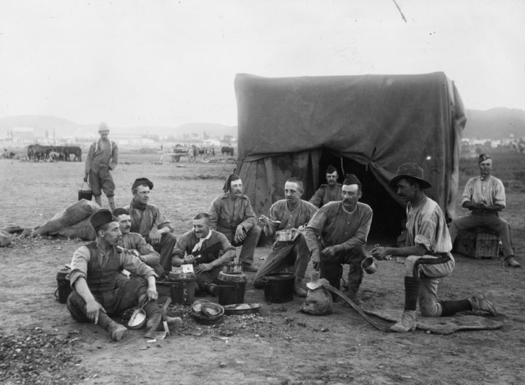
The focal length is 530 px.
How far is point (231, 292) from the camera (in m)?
5.398
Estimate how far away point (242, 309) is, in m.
5.145
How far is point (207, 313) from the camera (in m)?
4.898
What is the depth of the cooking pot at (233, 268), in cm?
557.0
